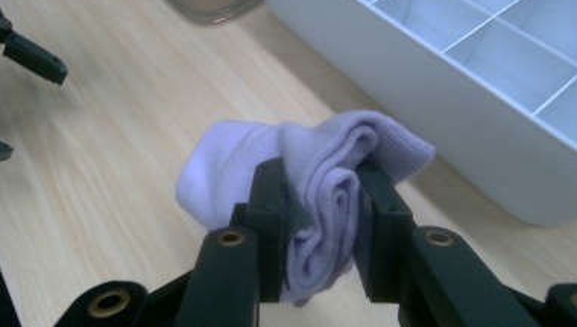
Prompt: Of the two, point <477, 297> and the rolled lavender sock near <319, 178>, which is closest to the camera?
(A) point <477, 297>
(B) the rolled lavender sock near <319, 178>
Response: (A) point <477, 297>

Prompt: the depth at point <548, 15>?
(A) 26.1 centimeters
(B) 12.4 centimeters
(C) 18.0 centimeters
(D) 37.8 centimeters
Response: (A) 26.1 centimeters

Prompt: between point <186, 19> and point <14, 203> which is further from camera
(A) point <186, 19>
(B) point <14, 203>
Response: (A) point <186, 19>

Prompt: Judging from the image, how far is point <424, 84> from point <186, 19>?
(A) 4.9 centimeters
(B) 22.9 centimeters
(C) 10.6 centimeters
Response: (B) 22.9 centimeters

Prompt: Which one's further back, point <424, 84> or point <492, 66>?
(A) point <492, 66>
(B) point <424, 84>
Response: (A) point <492, 66>

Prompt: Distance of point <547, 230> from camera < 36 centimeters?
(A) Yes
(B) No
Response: (A) Yes

